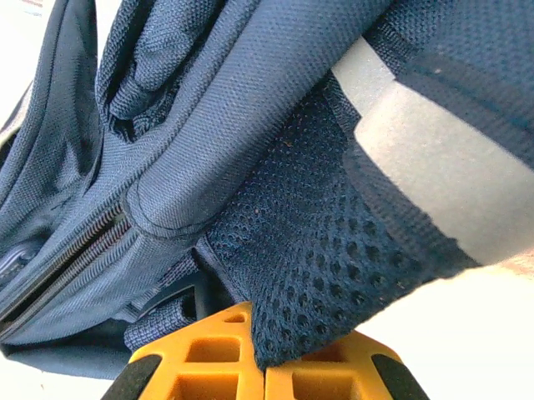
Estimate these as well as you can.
If the gripper moved sideways into the long dark zipper near 112,225, which side of the gripper, left or right, would trail behind the contact, as the camera sees it?
right
If you kept only the pixel columns with index above width / 2, would the long dark zipper near 112,225 still be visible?
no
